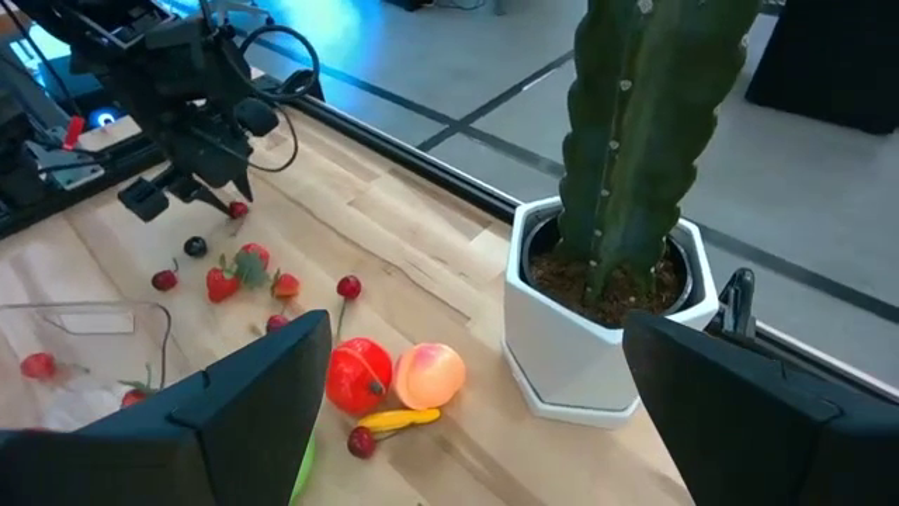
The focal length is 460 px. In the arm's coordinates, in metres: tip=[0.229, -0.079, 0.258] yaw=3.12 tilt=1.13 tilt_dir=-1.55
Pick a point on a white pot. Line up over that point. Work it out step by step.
White pot: at (563, 352)
Spot straight below the gripper: below the picture
Gap right in the picture: about 0.051 m
Gap up in the picture: about 0.097 m
Picture right, in the arm's axes = (cos(yaw), sin(yaw)) = (cos(3.12), sin(3.12)) = (-1.000, 0.022)
Picture up, in the arm's axes = (-sin(yaw), cos(yaw)) = (-0.022, -1.000)
Move = gap right * picture right + gap up * picture up = 0.051 * (-1.000, 0.022) + 0.097 * (-0.022, -1.000) = (-0.053, -0.096) m
Target = tip + move = (0.229, -0.079) + (-0.053, -0.096) = (0.176, -0.175) m
Length of the move = sqrt((-0.053)^2 + (-0.096)^2) = 0.110 m
Lined up already (within 0.02 m)? 0.110 >= 0.02, so no
